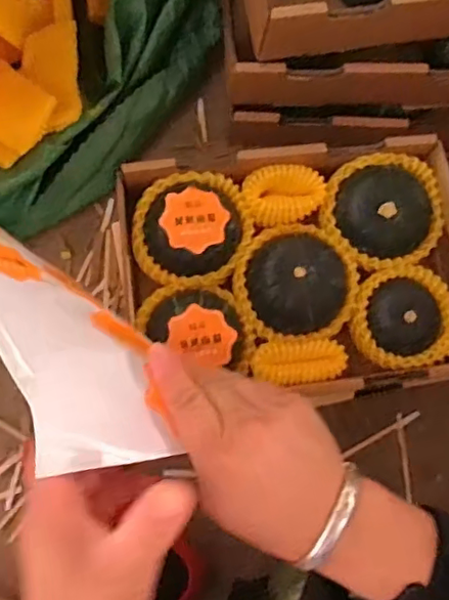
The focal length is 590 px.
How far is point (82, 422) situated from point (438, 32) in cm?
48.3

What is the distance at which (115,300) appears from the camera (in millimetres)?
664

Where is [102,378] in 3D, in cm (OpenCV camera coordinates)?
(-6.4, 4.1, 31.0)

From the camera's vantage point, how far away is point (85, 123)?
2.045ft

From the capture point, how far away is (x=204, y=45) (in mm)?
699

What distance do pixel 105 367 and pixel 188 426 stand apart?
55 mm

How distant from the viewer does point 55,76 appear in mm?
618

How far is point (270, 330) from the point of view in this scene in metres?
0.546

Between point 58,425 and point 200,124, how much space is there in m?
0.519

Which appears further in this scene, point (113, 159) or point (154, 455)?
point (113, 159)

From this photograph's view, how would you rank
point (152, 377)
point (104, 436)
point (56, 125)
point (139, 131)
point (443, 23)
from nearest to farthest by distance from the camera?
1. point (104, 436)
2. point (152, 377)
3. point (443, 23)
4. point (56, 125)
5. point (139, 131)

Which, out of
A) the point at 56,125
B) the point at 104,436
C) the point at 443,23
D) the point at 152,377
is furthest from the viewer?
the point at 56,125

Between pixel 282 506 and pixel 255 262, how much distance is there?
0.287 metres

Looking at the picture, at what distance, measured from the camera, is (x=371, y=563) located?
297 millimetres

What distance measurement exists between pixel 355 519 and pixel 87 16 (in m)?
0.633

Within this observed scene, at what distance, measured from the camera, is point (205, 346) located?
0.510m

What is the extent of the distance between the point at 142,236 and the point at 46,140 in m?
0.169

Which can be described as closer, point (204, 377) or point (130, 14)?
point (204, 377)

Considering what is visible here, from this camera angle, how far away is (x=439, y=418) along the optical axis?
663 millimetres

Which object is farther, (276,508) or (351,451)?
(351,451)

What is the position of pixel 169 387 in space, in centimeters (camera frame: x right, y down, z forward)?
(-3.0, 4.7, 31.8)

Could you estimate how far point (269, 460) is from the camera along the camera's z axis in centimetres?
29.7

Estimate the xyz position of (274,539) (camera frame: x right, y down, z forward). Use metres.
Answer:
(0.024, 0.118, 0.296)
